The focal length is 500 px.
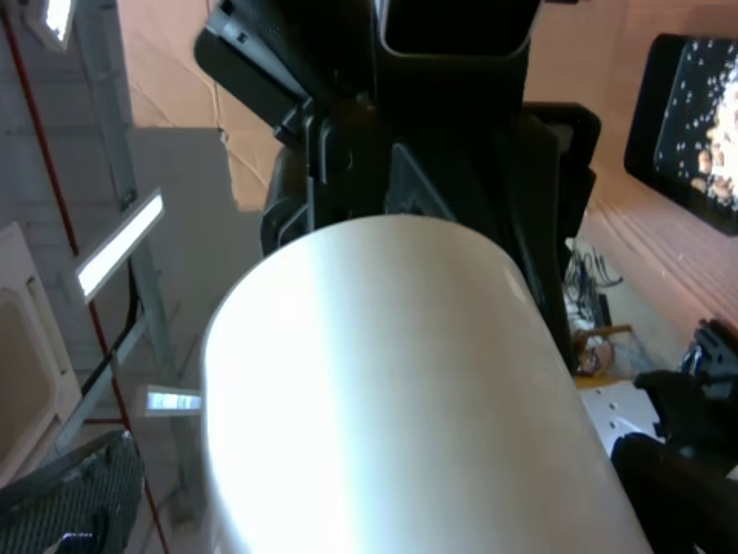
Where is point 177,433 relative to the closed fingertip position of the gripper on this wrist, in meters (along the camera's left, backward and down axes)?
(1.717, -4.402, 1.365)

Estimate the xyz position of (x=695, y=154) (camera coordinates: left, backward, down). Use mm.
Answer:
(-406, -609, -152)

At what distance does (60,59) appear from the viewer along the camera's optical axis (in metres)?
2.805

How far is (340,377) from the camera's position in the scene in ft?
0.231

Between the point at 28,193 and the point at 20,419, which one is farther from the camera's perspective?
the point at 28,193

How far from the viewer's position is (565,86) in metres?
0.827

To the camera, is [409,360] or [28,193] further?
[28,193]

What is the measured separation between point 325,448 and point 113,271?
373.2cm

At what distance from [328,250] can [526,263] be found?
0.192 ft

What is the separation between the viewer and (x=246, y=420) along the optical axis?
75mm

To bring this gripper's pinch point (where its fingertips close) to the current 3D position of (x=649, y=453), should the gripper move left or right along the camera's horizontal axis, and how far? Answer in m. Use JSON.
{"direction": "right", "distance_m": 0.046}

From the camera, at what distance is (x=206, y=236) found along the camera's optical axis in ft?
12.449

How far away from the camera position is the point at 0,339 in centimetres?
213.8

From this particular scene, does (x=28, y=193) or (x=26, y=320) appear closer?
(x=26, y=320)

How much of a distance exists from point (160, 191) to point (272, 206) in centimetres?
372.3

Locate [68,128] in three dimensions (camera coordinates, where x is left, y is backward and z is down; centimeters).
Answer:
(183.3, -304.6, -90.6)

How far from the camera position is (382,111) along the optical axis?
0.151m

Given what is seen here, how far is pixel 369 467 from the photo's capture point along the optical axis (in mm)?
62

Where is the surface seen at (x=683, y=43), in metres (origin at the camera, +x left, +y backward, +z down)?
(-0.393, -0.612, -0.291)

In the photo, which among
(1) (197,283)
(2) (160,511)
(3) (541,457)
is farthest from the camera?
(2) (160,511)

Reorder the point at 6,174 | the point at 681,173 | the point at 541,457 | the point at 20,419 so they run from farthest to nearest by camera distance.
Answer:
the point at 6,174, the point at 20,419, the point at 681,173, the point at 541,457

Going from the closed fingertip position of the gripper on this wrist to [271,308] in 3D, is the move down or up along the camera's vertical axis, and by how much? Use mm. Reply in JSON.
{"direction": "up", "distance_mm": 29}

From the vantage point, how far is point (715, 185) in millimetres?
574

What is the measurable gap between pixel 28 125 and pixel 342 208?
3.526 meters

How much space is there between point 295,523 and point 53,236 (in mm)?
3914

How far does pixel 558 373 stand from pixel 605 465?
0.015m

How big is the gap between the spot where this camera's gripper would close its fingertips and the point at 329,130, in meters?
0.095
